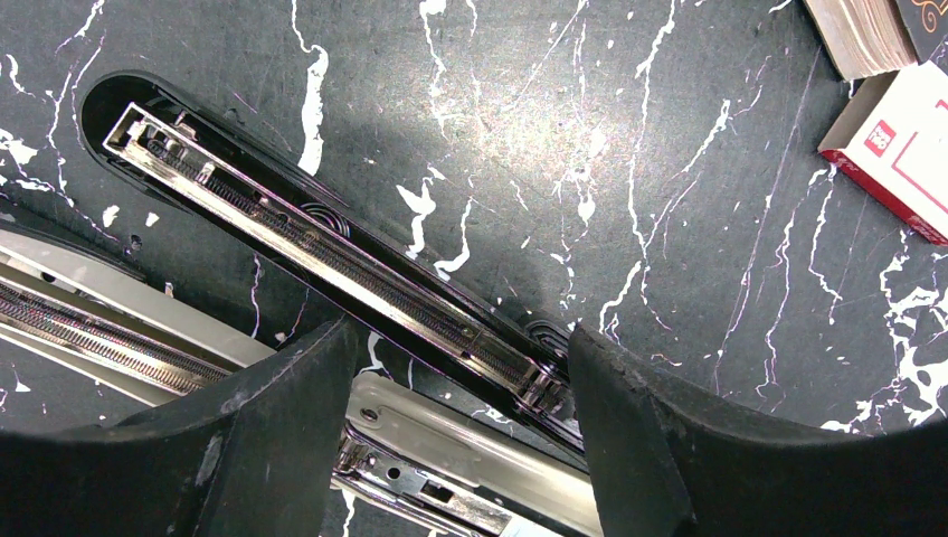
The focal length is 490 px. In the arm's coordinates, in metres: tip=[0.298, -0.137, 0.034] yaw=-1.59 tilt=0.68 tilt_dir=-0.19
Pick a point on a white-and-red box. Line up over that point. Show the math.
White-and-red box: pixel (883, 144)
Where the gripper would land: (457, 330)
Gap right in the picture ~ 0.146 m
Gap up in the picture ~ 0.059 m
Picture right, in the arm's axes = (cos(yaw), sin(yaw)) = (cos(-1.59), sin(-1.59)) = (-0.019, -1.000)
Picture up, in the arm's axes = (-sin(yaw), cos(yaw)) = (1.000, -0.019)
Move = gap right * picture right + gap up * picture up = 0.146 * (-0.019, -1.000) + 0.059 * (1.000, -0.019) = (0.056, -0.147) m
Target = tip + move = (0.298, -0.137) + (0.056, -0.147) = (0.354, -0.284) m
Length of the move = sqrt(0.056**2 + (-0.147)**2) = 0.157 m
Lined up already (within 0.02 m)? 0.157 >= 0.02, so no
